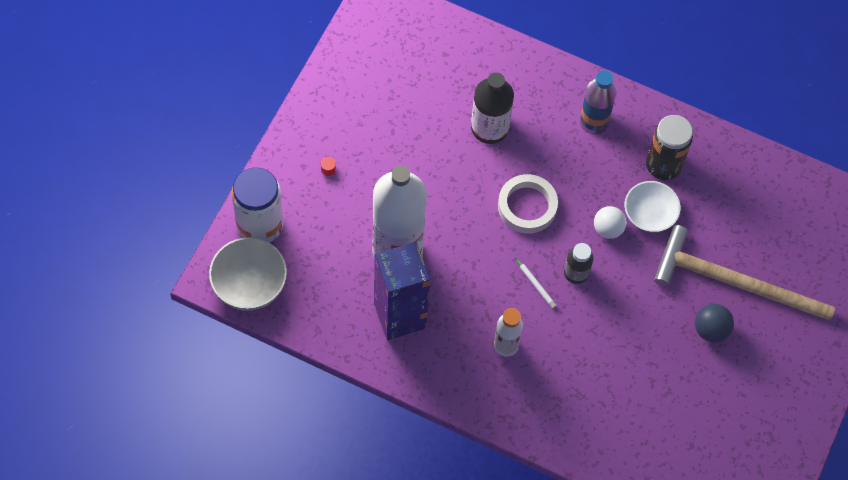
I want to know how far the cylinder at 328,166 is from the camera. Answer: Depth: 10.6 feet.
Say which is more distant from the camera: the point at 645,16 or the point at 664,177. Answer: The point at 645,16 lies farther out.
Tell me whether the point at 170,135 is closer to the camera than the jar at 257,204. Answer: No.
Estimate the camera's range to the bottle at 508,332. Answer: Close to 9.9 feet.
